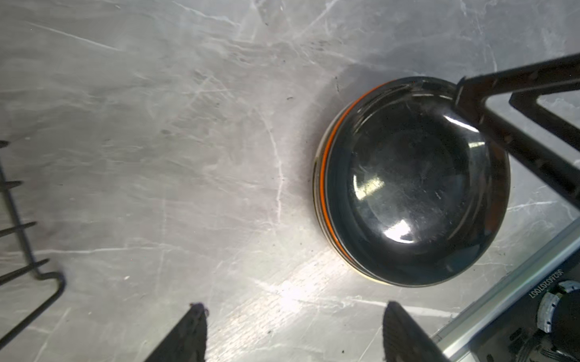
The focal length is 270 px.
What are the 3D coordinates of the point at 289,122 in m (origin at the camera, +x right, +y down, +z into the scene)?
(0.000, -0.048, 0.230)

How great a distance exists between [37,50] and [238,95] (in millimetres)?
149

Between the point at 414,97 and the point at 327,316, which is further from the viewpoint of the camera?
the point at 327,316

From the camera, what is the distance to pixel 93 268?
0.713 feet

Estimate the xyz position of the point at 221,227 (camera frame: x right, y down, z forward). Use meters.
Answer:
(-0.058, 0.036, 0.228)

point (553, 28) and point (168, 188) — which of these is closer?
point (168, 188)

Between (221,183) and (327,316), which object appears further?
(327,316)

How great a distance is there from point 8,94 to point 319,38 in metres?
0.242

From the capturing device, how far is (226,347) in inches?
9.31

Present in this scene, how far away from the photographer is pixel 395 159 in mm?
213

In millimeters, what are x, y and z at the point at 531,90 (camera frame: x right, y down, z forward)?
(105, -37, 112)

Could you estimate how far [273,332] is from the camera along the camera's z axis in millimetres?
241

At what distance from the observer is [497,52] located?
0.253m

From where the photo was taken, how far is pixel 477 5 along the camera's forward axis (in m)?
0.247

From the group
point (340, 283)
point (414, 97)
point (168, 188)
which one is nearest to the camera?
point (414, 97)

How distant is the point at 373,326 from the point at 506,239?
15.7 centimetres

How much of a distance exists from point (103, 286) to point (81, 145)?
0.343 feet

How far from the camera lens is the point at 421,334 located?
0.078 meters

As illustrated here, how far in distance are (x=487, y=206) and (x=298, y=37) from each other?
8.07 inches

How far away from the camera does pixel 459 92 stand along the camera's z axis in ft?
0.435

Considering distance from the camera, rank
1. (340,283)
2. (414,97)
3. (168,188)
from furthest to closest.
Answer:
(340,283) → (168,188) → (414,97)

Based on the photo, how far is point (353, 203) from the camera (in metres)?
0.208

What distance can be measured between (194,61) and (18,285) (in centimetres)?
20.8
